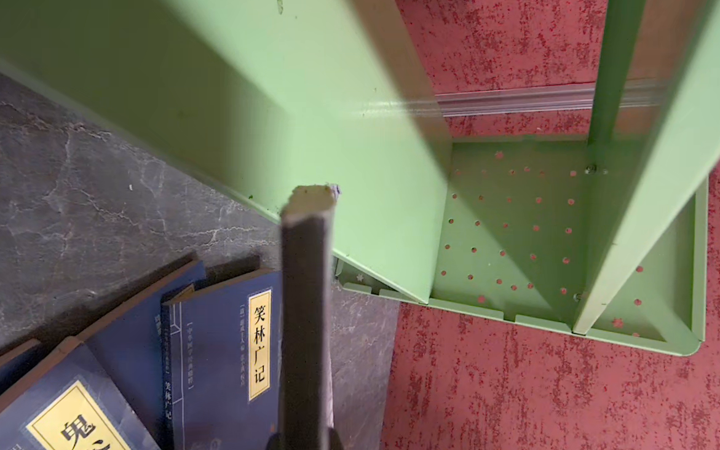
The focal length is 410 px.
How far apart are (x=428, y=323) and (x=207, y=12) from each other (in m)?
0.763

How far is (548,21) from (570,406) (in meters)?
0.567

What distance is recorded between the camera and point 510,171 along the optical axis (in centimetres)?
50.1

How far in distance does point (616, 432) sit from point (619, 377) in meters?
0.077

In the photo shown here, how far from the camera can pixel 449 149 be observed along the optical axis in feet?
1.697

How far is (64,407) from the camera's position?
20.7cm

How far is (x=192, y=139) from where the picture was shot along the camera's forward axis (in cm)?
15.7

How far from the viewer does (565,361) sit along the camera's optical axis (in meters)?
0.755

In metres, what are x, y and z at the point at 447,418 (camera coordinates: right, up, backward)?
(0.154, -0.333, -0.803)

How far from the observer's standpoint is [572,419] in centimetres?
73.5

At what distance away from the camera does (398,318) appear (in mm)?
875

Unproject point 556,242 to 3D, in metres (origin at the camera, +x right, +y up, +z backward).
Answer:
(0.200, -0.017, -0.470)

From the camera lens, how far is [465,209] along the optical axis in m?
0.511

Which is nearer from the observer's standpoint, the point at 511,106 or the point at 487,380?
the point at 487,380

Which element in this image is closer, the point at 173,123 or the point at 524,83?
the point at 173,123

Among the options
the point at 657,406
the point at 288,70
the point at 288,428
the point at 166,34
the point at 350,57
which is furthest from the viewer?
the point at 657,406

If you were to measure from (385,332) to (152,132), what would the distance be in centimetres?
64.8

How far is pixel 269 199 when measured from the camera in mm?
206

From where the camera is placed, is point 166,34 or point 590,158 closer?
point 166,34

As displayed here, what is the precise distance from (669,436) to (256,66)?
793mm

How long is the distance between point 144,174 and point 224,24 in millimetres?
150

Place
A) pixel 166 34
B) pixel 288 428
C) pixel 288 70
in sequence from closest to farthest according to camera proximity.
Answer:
pixel 288 428 < pixel 166 34 < pixel 288 70

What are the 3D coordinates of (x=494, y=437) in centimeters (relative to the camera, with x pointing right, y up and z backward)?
(22.5, -34.5, -76.9)
